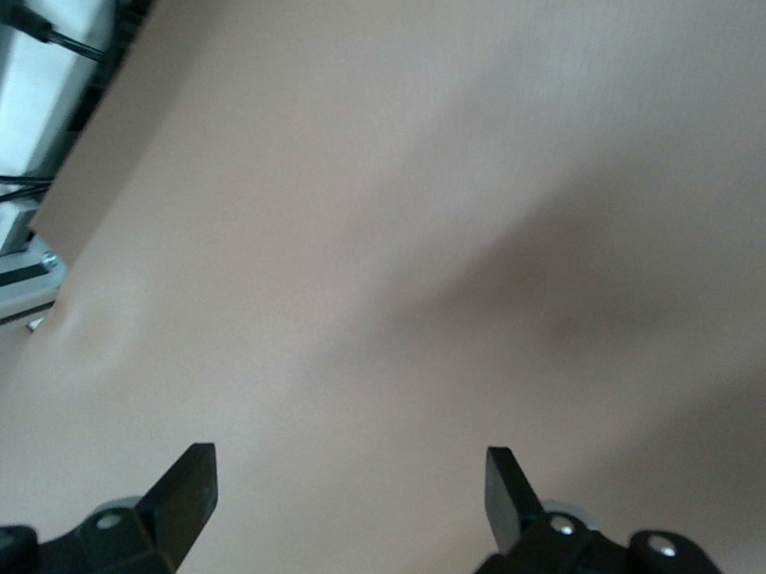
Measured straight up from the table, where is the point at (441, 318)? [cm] It's 0.0 cm up.
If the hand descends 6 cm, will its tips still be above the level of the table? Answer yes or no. yes
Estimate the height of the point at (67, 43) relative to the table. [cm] Its height is 2.9 cm.
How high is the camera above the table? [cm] The camera is at 23.7 cm.
